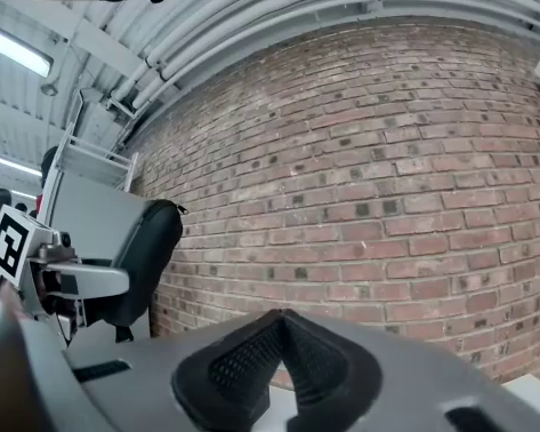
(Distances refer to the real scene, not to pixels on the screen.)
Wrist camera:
d(point x=161, y=102, point x=232, y=112):
1365 mm
nearer of point x=266, y=269 and point x=340, y=317:
point x=340, y=317
sensor-to-point x=232, y=112 distance:
859 mm
